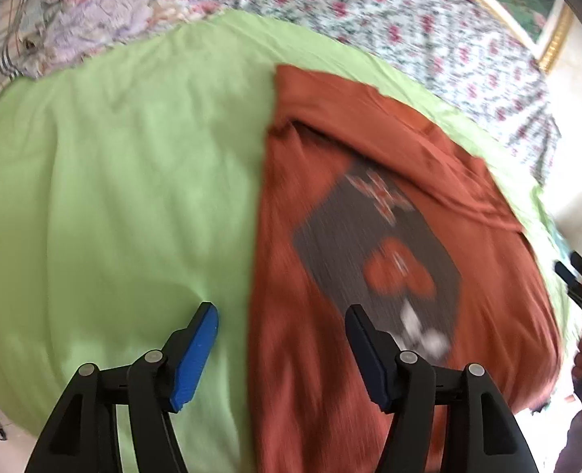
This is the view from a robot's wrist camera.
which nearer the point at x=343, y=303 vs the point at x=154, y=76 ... point at x=343, y=303
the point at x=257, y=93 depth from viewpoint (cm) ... 26
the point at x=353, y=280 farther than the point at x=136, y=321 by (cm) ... 5
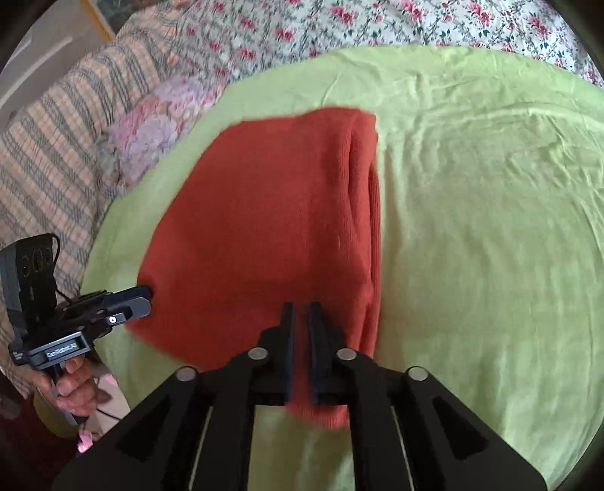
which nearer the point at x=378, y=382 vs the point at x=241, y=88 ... point at x=378, y=382
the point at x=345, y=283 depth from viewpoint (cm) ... 11
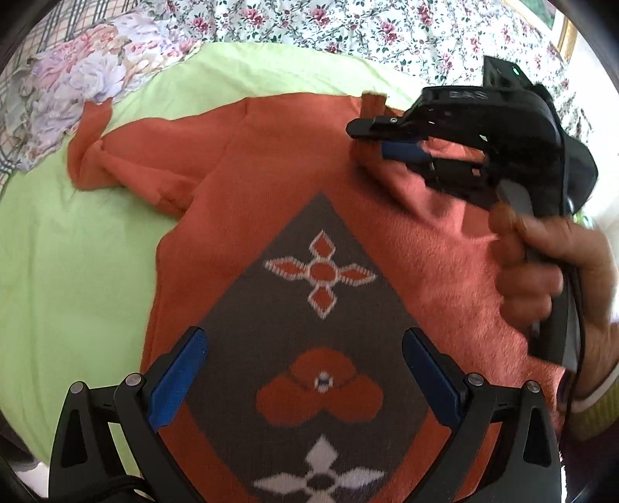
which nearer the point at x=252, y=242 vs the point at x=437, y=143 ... point at x=252, y=242
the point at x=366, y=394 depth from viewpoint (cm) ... 12
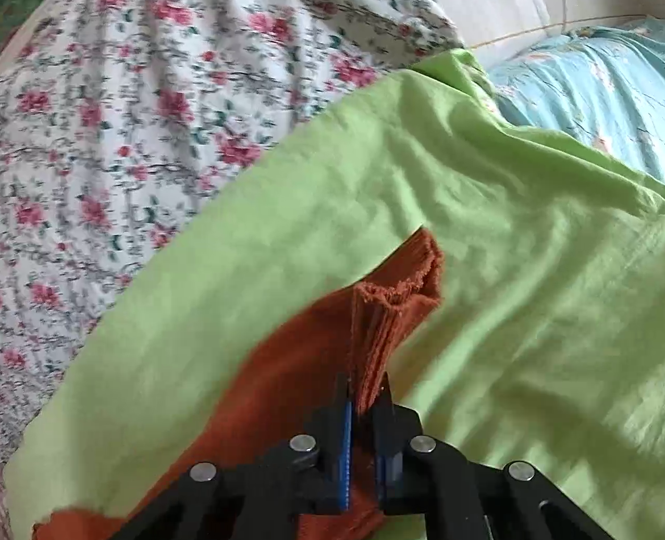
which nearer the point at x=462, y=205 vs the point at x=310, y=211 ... point at x=462, y=205
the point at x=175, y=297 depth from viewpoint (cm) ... 27
